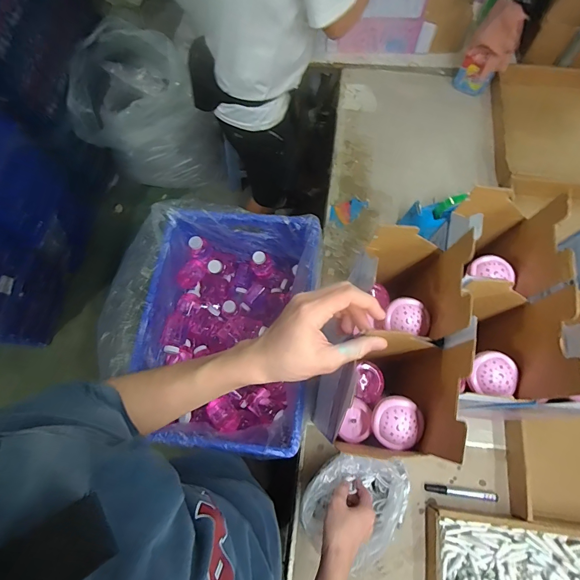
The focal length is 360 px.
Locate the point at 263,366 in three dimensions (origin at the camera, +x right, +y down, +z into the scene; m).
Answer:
(-0.026, 0.075, 0.348)

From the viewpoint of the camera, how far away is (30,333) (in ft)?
4.903

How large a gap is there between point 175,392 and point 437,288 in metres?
0.318

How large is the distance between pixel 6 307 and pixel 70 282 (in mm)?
300

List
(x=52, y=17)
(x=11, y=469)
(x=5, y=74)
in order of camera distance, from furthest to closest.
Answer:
(x=52, y=17)
(x=5, y=74)
(x=11, y=469)

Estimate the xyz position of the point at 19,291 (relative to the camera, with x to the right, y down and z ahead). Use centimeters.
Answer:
(-105.6, 0.5, 138.9)

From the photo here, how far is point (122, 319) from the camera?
751 mm

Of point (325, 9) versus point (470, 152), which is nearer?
point (325, 9)

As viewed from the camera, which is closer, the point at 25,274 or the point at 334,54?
the point at 334,54

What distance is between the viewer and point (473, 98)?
1006mm

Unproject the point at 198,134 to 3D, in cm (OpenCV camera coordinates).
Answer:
(-41.0, -69.7, 158.9)

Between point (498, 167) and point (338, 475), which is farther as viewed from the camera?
point (498, 167)

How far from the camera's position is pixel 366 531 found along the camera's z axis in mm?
541

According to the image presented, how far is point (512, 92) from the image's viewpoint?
1087mm

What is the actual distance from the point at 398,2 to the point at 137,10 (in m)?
1.072

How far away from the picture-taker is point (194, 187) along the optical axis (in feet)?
5.774

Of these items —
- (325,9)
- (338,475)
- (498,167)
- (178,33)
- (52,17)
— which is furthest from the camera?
(178,33)

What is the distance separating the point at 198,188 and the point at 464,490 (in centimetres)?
161.3

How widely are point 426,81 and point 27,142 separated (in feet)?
4.777

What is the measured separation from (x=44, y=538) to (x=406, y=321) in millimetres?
363

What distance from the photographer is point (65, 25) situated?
1.408m

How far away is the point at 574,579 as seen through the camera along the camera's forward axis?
0.615 m

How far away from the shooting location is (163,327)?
80.8 cm
